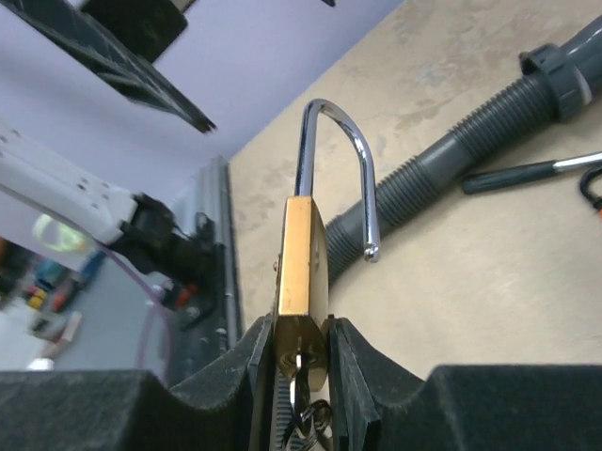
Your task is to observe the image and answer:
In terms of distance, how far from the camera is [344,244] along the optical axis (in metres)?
0.412

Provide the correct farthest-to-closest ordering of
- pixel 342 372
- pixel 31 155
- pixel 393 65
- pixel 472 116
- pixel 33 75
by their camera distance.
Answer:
pixel 33 75
pixel 393 65
pixel 31 155
pixel 472 116
pixel 342 372

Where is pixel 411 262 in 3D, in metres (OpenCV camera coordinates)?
(0.106, 0.036, 0.388)

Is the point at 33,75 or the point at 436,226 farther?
the point at 33,75

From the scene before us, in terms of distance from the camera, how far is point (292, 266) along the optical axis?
0.118 metres

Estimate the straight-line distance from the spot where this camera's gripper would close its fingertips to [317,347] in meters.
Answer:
0.032

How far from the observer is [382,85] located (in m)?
0.585

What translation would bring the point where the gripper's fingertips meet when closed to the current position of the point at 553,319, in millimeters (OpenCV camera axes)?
(177, 29, 134)

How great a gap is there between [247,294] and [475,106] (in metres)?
0.355

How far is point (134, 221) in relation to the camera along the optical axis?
55.1cm

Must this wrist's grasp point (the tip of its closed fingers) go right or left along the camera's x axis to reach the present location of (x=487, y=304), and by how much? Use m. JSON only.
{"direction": "right", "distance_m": 0.147}

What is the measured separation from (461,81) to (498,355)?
32.7 centimetres

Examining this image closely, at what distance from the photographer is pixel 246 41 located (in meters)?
0.709

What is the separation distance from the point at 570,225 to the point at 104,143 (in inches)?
30.88

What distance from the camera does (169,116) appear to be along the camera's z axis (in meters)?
0.781

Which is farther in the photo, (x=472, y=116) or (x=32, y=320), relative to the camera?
(x=32, y=320)

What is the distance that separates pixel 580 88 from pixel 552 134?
48 mm

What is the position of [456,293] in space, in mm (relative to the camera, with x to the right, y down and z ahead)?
(131, 57, 340)

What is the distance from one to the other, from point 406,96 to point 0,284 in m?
1.743

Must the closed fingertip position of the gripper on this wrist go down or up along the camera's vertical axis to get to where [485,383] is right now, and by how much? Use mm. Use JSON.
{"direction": "up", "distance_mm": 25}

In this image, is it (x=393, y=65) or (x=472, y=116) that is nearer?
(x=472, y=116)

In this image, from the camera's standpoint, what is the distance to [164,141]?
0.810 m

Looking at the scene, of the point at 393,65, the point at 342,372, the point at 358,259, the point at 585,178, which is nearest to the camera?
the point at 342,372

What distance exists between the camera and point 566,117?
33.7 centimetres

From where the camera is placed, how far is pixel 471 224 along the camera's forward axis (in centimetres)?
36.6

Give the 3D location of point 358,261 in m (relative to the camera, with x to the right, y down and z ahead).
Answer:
(0.062, 0.039, 0.434)

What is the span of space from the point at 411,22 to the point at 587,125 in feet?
1.230
